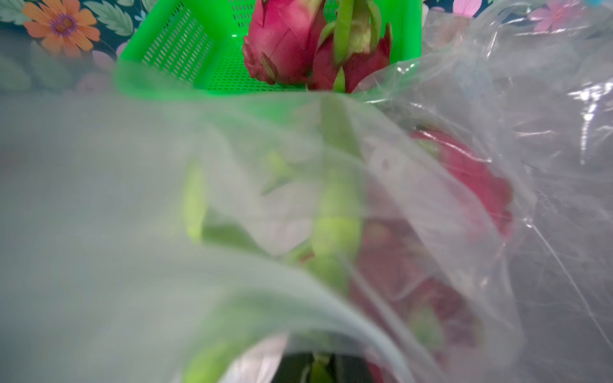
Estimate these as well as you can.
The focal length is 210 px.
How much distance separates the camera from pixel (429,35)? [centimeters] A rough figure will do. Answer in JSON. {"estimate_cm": 36}
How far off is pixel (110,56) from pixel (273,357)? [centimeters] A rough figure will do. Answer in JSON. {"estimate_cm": 67}
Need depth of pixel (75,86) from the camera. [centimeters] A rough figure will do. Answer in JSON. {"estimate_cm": 46}
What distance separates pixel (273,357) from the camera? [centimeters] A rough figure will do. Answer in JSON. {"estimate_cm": 15}
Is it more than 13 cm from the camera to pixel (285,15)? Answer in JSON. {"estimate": true}
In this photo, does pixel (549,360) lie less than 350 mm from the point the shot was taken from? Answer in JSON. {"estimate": true}
